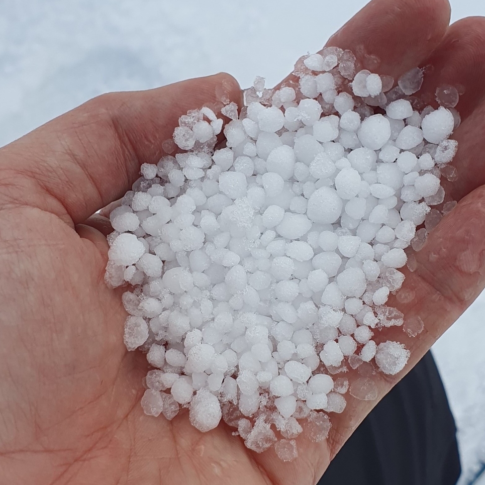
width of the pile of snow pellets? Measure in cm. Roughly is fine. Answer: 8 centimetres or so.
